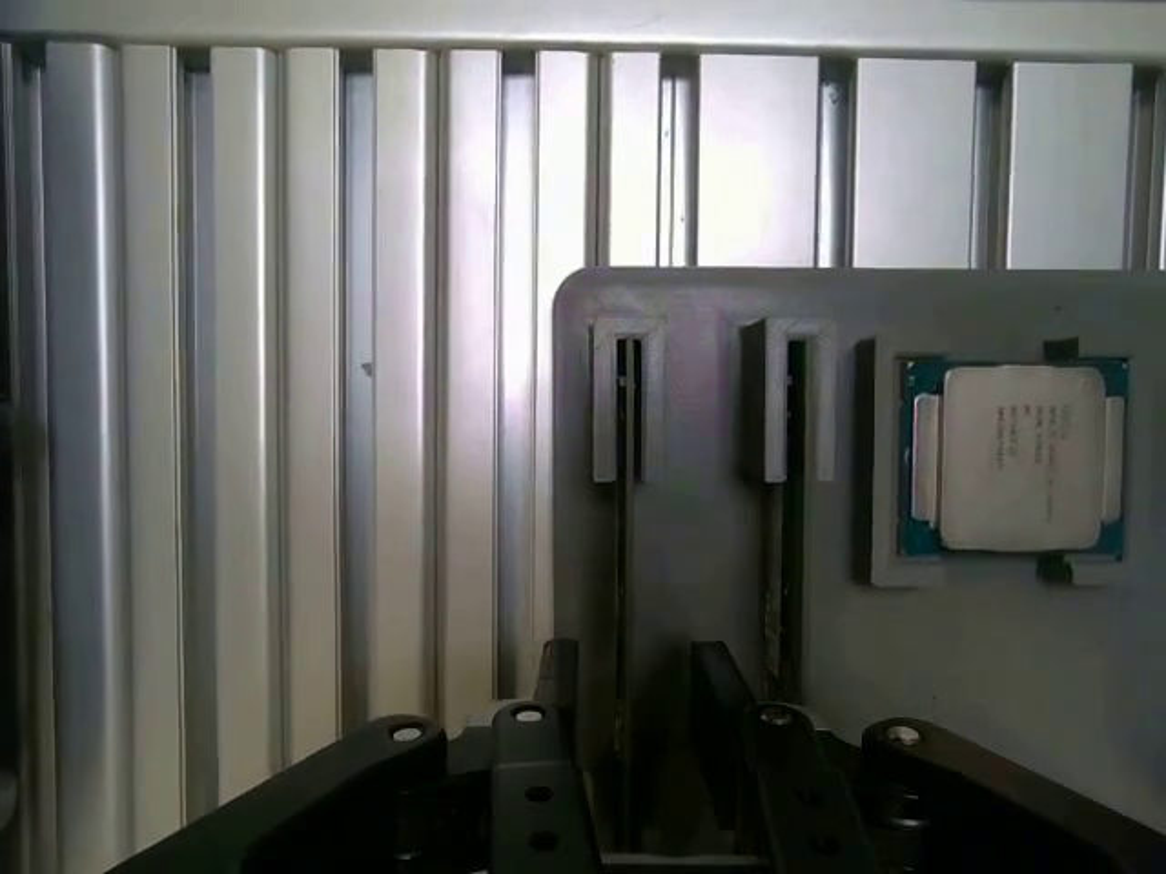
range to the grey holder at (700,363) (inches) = 7
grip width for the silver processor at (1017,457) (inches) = 2
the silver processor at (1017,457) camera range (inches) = 6
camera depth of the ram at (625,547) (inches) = 7
